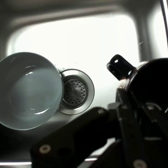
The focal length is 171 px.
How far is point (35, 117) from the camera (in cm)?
42.7
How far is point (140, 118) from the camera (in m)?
0.135
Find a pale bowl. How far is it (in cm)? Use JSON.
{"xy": [24, 93], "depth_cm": 45.3}
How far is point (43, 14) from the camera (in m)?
0.461
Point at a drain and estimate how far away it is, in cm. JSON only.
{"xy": [75, 91], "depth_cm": 44.5}
